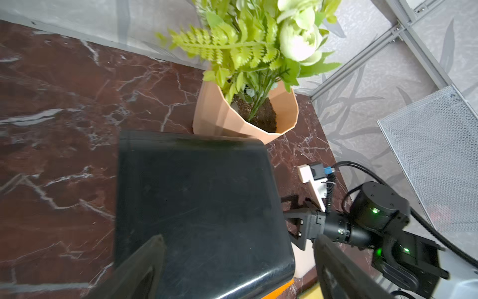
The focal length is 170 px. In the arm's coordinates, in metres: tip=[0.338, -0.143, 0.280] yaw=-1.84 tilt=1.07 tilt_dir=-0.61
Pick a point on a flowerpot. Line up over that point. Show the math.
Flowerpot: at (218, 120)
Going straight down, the gripper lands at: (193, 245)
Gap right in the picture ≈ 0.035 m
Gap up in the picture ≈ 0.178 m
Picture right, in the arm's axes = (cos(yaw), sin(yaw)) = (cos(-1.84), sin(-1.84)) = (-0.266, -0.964)
Picture up, in the arm's axes = (-sin(yaw), cos(yaw)) = (0.964, -0.266)
Move = gap right × picture right + gap up × picture up = 0.035 × (-0.266, -0.964) + 0.178 × (0.964, -0.266) = (0.162, -0.081) m
New position = tip + move = (0.338, -0.143) + (0.162, -0.081) = (0.500, -0.224) m
Length of the move = √(0.162² + (-0.081)²) = 0.181 m
Lined up before moving (within 0.02 m)? 0.181 ≥ 0.02, so no
